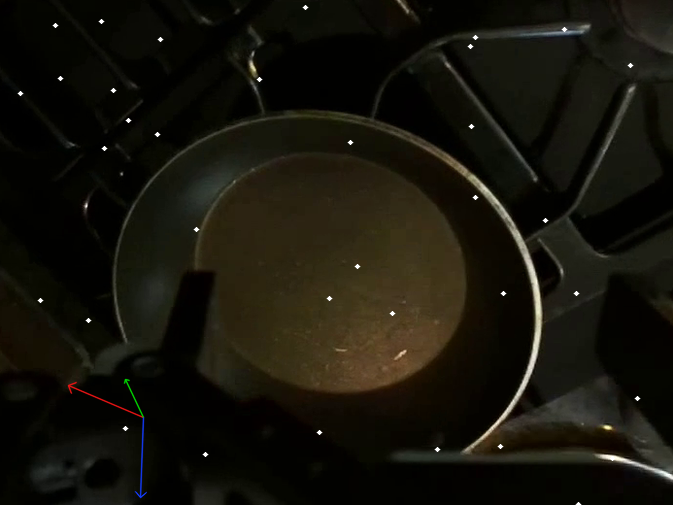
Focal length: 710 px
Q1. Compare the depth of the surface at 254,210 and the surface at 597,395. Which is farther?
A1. surface at 597,395

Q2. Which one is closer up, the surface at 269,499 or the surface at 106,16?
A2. surface at 269,499

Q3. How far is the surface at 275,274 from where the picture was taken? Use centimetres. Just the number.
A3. 37.4

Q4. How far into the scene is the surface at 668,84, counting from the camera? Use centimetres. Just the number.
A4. 34.2

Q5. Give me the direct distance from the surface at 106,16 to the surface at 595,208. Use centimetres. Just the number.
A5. 27.3

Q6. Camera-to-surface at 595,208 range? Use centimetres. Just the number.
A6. 38.0

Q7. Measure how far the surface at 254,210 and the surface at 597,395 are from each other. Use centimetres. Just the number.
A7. 24.4

